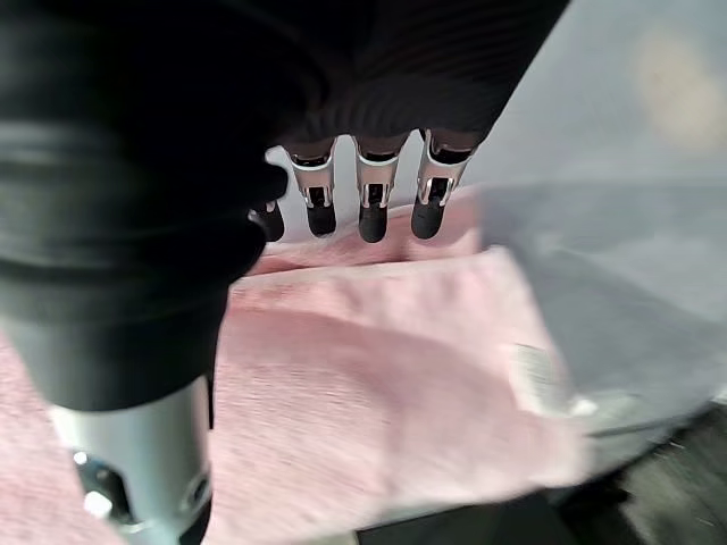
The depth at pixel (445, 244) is 0.250 metres.
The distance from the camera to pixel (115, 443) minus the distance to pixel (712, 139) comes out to -0.166 metres.
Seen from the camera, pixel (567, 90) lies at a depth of 0.190 metres.
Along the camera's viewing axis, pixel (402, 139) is 0.111 metres out.
